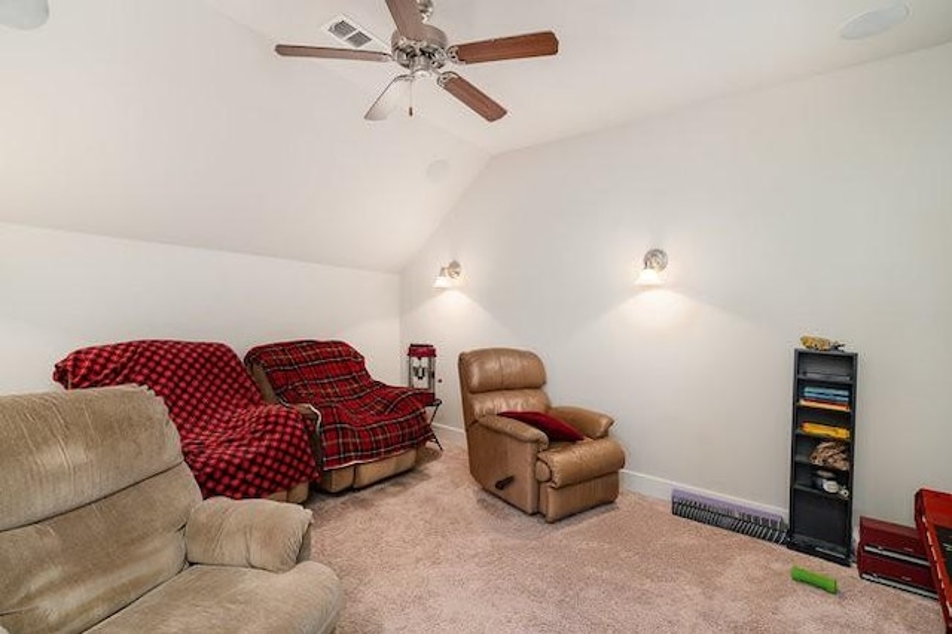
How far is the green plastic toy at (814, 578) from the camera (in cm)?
223.0
